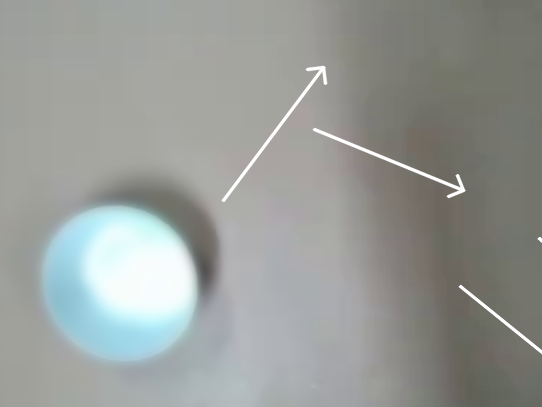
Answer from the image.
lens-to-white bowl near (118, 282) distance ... 0.476 m
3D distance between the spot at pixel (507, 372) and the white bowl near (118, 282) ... 0.328 m
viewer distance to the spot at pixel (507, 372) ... 0.446 m
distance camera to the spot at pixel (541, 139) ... 0.433 m
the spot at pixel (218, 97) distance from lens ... 0.463 m
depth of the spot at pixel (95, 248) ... 0.473 m
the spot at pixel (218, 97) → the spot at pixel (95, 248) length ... 0.158 m
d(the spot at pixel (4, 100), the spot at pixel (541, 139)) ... 0.429 m
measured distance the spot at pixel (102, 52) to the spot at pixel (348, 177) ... 0.218 m
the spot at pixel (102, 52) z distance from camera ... 0.473 m
